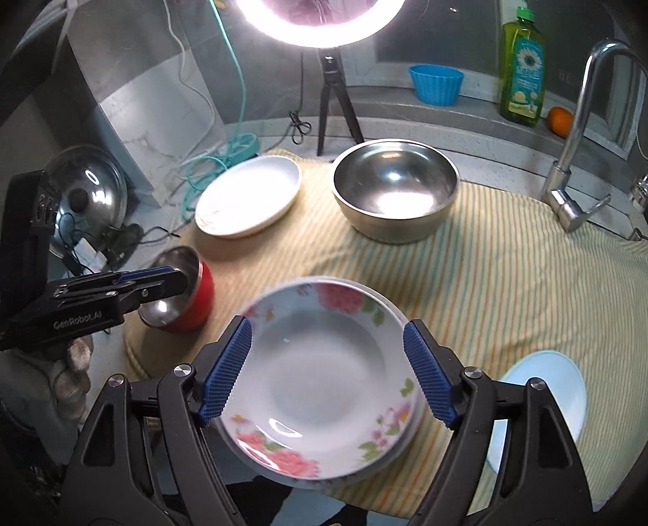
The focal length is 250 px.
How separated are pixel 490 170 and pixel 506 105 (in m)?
0.14

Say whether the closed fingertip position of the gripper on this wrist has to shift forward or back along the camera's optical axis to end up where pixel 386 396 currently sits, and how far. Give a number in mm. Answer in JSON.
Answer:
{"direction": "forward", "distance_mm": 47}

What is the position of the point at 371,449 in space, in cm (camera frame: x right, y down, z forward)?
(3.5, 14.5, 14.4)

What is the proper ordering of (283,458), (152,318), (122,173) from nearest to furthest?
1. (283,458)
2. (152,318)
3. (122,173)

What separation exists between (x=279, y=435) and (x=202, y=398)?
0.517 feet

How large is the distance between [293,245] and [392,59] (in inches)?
19.19

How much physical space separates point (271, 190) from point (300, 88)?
0.898 feet

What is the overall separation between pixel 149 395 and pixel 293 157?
0.47m

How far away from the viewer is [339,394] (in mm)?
196

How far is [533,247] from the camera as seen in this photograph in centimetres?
23.5

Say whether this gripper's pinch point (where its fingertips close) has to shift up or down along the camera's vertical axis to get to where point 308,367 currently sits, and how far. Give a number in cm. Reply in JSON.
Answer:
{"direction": "down", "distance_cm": 6.8}

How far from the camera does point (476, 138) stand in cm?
37.3

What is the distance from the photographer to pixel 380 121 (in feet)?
1.47

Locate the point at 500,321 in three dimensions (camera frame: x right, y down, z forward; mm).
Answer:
(179, 67, 204)

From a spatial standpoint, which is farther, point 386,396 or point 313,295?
point 313,295

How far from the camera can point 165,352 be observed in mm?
261

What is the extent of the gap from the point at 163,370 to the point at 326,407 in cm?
21.9

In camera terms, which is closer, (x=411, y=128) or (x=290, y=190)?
(x=290, y=190)

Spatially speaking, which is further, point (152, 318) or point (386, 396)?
point (152, 318)

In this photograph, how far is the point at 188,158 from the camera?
560 mm

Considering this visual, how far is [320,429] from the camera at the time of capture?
17.7 cm

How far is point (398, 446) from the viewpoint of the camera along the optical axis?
0.471 ft

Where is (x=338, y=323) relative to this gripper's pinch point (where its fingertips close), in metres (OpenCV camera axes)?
(0.011, 0.025, 0.095)

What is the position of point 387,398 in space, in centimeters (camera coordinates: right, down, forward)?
(5.0, 11.6, 17.4)

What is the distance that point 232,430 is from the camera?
0.534 ft

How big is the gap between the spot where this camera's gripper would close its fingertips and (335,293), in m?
0.10

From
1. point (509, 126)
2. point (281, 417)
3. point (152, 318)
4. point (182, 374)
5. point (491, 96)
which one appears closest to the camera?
point (182, 374)
